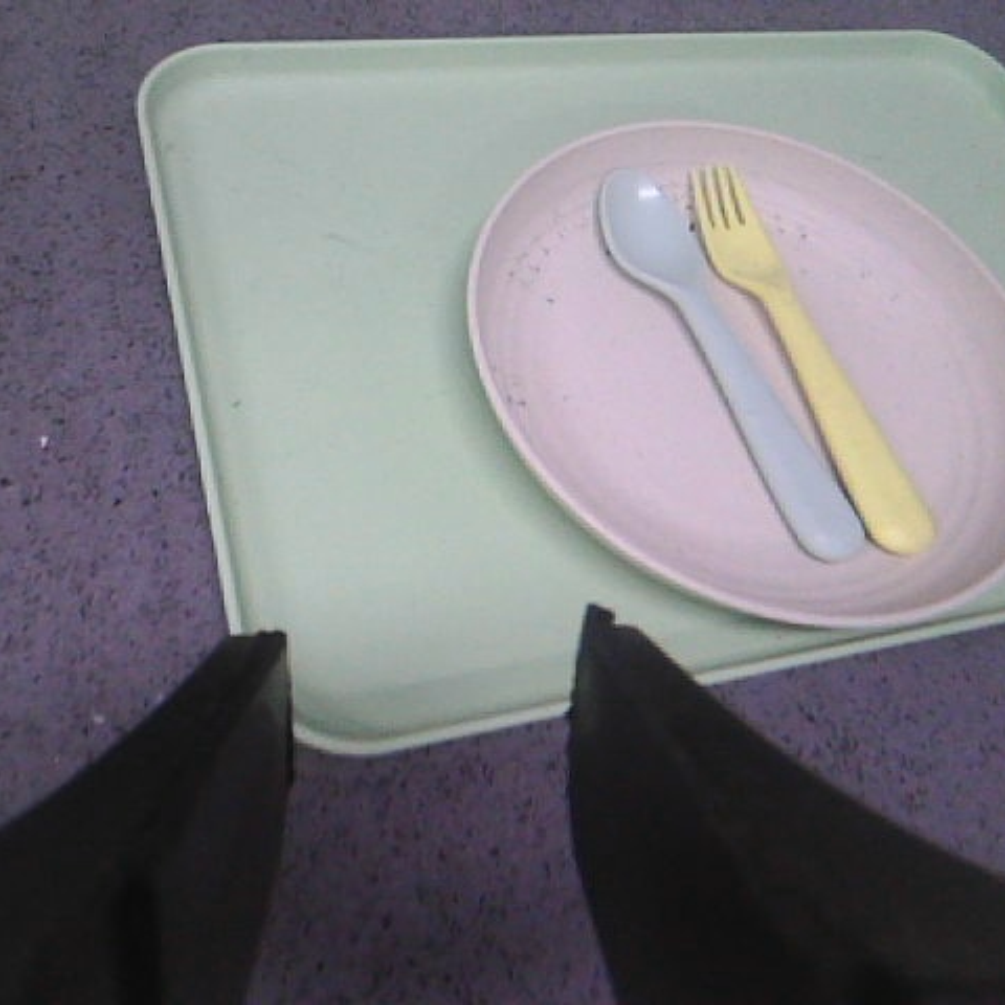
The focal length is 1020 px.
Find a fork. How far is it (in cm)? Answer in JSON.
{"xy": [738, 246], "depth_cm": 38.1}
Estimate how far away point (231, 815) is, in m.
0.091
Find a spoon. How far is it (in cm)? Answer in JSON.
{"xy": [654, 250], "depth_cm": 36.6}
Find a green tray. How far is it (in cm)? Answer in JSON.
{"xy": [329, 176], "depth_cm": 37.1}
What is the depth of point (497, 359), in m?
0.324
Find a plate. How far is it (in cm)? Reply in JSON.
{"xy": [599, 386], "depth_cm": 34.3}
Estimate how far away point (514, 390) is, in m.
0.326
